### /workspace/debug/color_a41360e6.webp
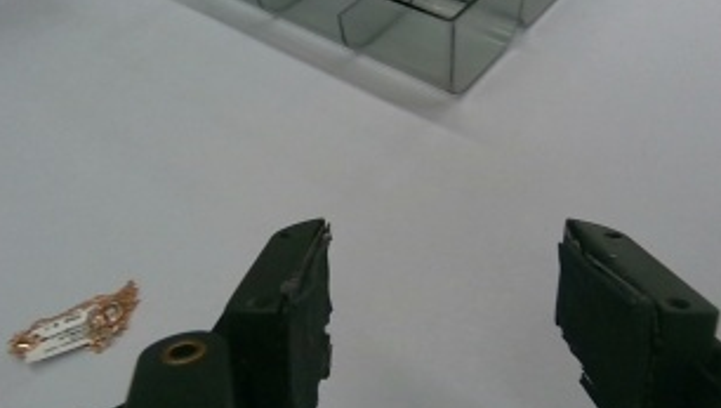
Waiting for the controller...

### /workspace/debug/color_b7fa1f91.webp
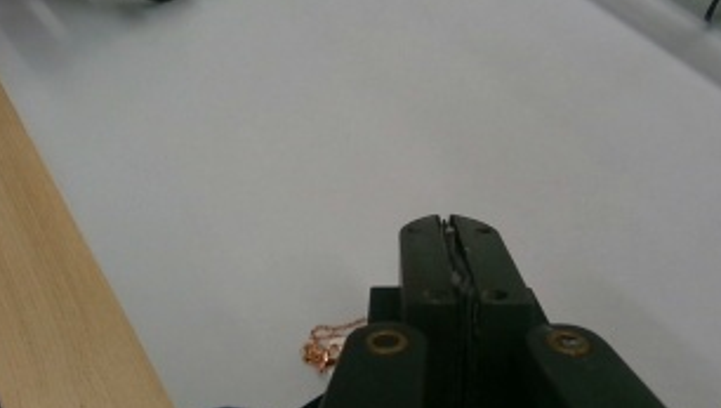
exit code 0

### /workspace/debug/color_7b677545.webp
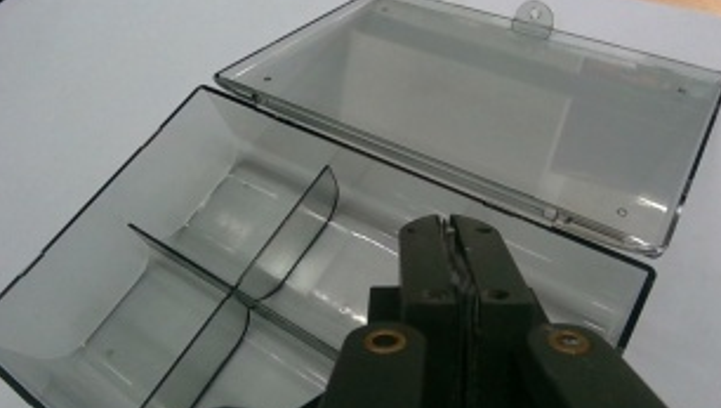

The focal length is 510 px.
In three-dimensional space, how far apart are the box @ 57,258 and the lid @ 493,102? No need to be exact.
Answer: ~19 cm
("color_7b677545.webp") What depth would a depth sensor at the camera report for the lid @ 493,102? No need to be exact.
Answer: ~23 cm
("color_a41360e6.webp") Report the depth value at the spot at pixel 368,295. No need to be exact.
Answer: ~18 cm
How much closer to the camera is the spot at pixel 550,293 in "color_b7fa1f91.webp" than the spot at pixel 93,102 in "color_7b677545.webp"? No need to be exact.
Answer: 16 cm
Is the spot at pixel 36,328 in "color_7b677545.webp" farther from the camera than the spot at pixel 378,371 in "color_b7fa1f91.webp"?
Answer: yes
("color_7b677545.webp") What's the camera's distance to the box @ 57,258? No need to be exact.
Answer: ~19 cm
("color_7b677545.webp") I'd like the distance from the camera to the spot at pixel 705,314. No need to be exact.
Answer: ~16 cm
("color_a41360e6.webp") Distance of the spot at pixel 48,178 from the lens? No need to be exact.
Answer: ~24 cm
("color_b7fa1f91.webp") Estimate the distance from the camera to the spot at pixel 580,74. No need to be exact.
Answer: ~19 cm
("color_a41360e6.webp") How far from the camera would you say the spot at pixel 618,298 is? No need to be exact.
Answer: ~7 cm
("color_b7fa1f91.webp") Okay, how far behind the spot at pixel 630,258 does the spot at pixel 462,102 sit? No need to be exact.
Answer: ~4 cm
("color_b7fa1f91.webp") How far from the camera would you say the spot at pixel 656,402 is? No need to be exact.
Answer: ~5 cm
